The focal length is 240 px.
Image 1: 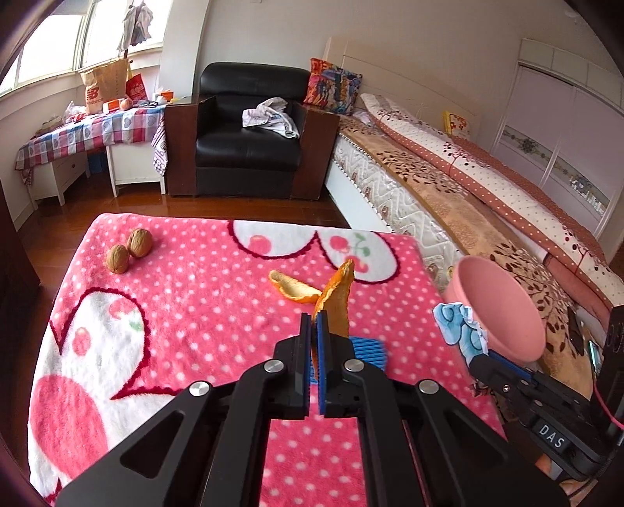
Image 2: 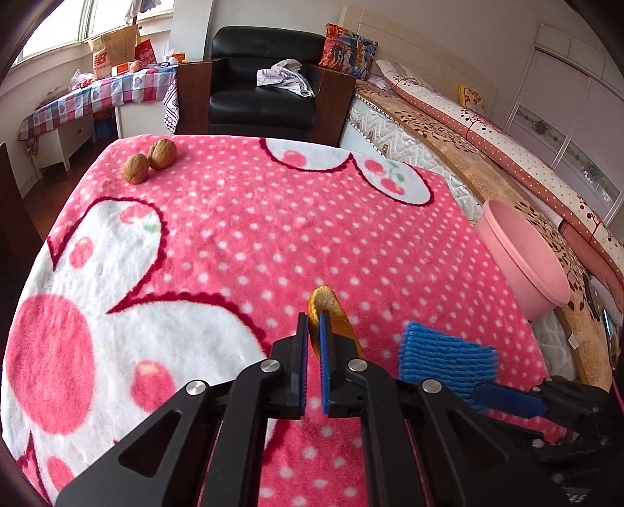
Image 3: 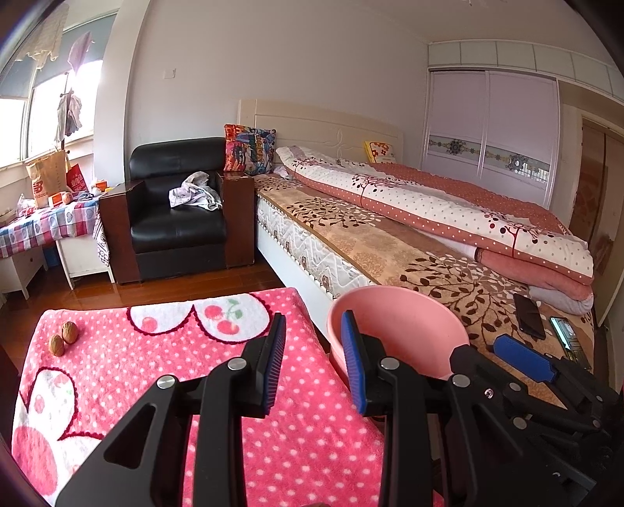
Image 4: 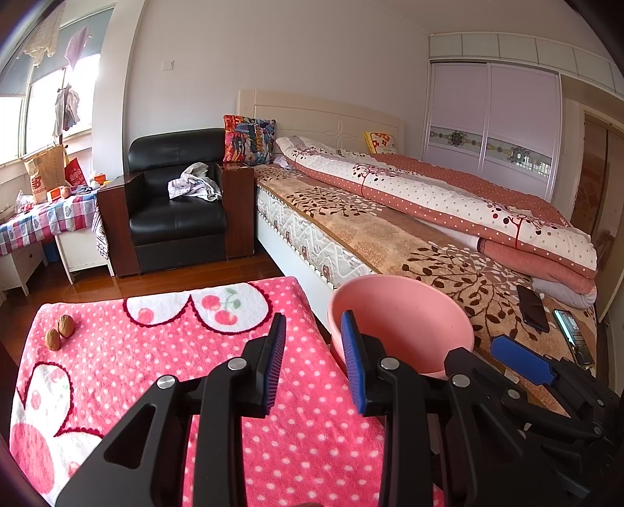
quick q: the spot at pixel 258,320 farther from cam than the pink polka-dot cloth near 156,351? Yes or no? yes
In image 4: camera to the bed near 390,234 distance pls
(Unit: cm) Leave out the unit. 63.5
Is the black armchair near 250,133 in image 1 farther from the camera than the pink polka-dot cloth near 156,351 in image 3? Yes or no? yes
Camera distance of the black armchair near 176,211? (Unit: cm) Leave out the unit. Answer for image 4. 113.8
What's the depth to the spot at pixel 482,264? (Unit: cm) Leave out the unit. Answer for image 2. 23.7
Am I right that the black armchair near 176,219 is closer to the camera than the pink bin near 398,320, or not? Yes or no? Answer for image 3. no
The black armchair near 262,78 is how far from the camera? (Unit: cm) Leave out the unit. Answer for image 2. 104.1
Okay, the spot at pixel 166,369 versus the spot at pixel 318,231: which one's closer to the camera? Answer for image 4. spot at pixel 166,369
